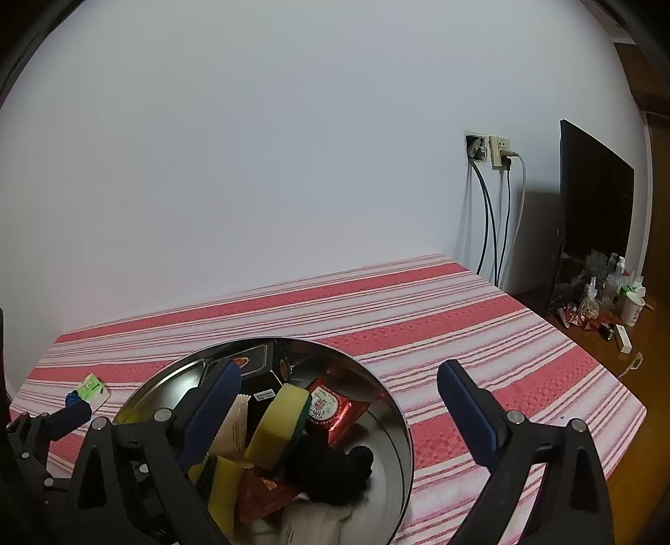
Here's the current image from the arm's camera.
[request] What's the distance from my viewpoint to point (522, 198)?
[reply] 568 mm.
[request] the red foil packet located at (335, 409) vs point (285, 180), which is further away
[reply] Point (285, 180).
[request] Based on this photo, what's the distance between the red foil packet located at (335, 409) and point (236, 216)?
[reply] 403 mm.
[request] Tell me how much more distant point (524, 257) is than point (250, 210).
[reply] 190 mm.
